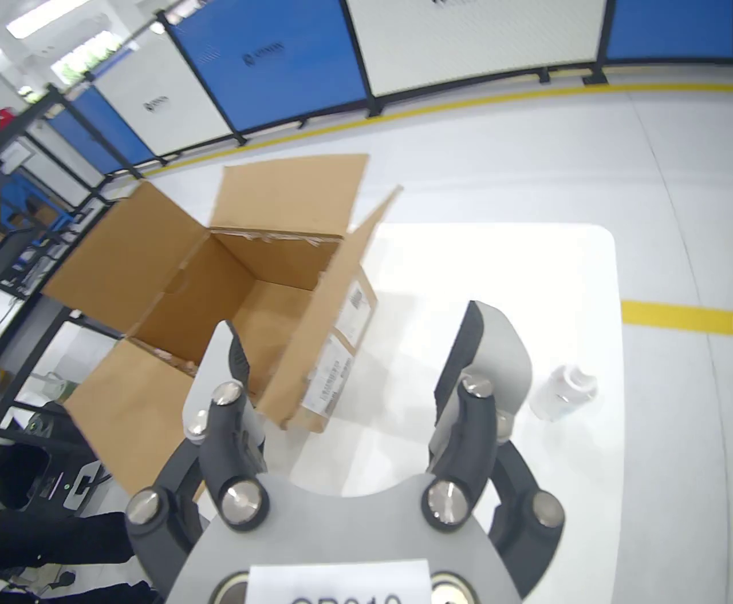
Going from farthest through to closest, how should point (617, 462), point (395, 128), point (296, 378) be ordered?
point (395, 128) → point (617, 462) → point (296, 378)

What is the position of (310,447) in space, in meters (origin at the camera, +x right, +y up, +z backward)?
(-0.072, -0.210, -0.402)

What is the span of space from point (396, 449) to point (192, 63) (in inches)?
129.33

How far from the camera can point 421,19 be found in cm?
161.7

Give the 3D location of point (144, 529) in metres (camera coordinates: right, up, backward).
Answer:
(-0.051, -0.053, -0.062)

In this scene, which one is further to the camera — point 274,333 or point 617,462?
point 274,333

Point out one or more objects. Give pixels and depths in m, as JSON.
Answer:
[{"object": "open cardboard box", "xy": [276, 257], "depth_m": 0.485}, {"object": "small white bottle", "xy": [564, 393], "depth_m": 0.254}, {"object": "white table", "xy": [515, 269], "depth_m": 0.433}]

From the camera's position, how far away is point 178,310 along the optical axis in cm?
48.0

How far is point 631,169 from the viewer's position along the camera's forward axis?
121.7 cm

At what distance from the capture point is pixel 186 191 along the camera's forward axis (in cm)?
258.3

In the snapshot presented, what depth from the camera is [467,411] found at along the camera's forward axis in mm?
74

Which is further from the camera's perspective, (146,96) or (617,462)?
(146,96)

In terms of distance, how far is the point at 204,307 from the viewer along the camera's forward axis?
0.521m

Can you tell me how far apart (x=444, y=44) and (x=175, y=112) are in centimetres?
259.1

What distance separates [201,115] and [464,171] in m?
2.669

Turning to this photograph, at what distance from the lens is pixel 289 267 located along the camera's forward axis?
19.70 inches

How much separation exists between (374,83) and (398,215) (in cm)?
131.4

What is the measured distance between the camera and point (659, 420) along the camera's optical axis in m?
0.731
